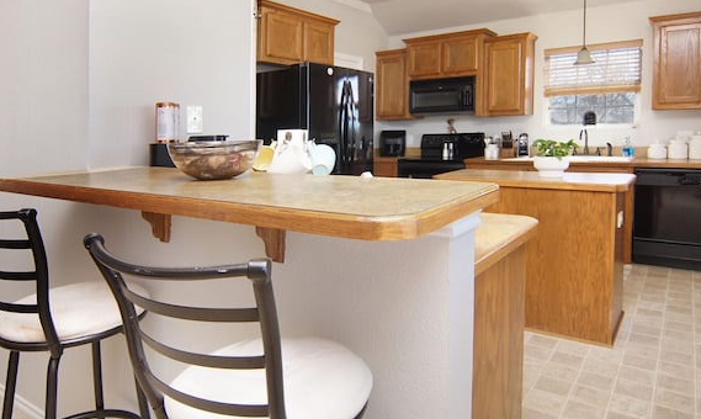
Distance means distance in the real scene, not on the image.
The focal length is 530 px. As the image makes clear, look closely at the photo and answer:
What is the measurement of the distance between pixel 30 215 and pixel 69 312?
0.29 meters

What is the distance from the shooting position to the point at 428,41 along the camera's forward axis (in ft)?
19.1

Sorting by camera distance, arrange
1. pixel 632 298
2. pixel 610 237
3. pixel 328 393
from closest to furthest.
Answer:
pixel 328 393 < pixel 610 237 < pixel 632 298

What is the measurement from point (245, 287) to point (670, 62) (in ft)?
15.4

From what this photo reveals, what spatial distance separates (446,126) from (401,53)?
3.29 feet

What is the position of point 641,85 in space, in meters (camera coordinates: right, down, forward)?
(2.83, -1.20, 5.07)

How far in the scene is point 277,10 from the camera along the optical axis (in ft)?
15.3

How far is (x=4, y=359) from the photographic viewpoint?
2.49 metres

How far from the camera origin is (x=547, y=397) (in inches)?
91.7

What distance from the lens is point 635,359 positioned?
8.84 feet

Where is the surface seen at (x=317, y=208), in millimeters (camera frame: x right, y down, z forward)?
(-55, -1, 872)

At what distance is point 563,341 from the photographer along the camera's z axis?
2.93m

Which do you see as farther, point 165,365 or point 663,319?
point 663,319

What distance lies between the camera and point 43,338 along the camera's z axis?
1420mm

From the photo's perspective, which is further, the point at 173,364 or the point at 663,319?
the point at 663,319

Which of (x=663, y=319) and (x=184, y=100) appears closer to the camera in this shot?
(x=184, y=100)

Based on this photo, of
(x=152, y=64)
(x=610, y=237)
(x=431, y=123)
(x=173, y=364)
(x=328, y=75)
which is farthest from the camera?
(x=431, y=123)

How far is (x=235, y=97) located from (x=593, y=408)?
6.78 ft

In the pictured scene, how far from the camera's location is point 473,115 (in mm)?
5917

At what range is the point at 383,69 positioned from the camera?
248 inches

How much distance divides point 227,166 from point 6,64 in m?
1.43

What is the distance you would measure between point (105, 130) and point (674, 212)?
433 centimetres

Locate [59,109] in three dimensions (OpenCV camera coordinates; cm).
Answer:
(-108, -37, 199)
